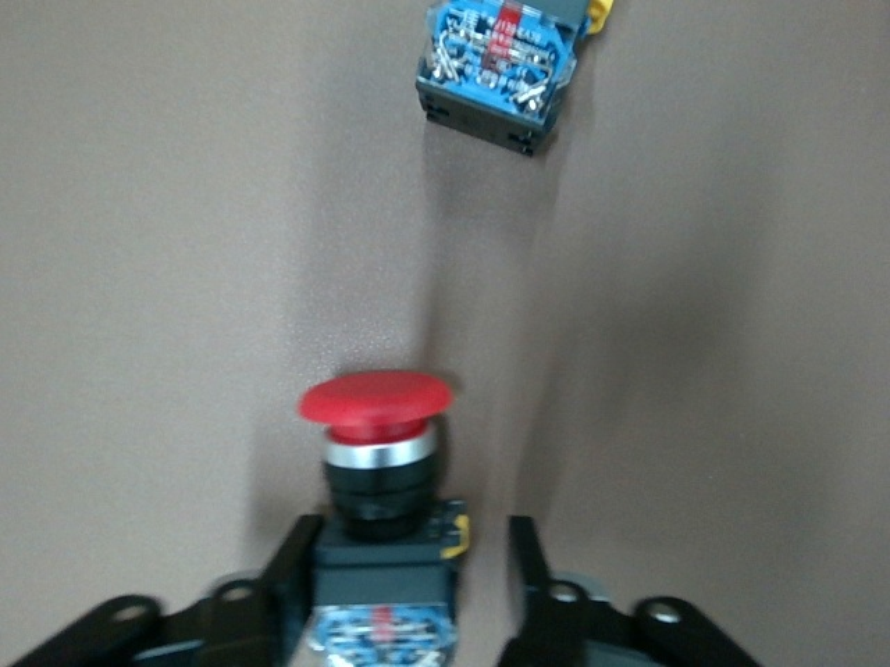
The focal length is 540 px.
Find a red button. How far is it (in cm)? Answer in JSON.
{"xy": [378, 406], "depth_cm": 12.6}
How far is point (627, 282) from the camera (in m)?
0.153
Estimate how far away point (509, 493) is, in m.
0.158
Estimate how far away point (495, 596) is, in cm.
15.9
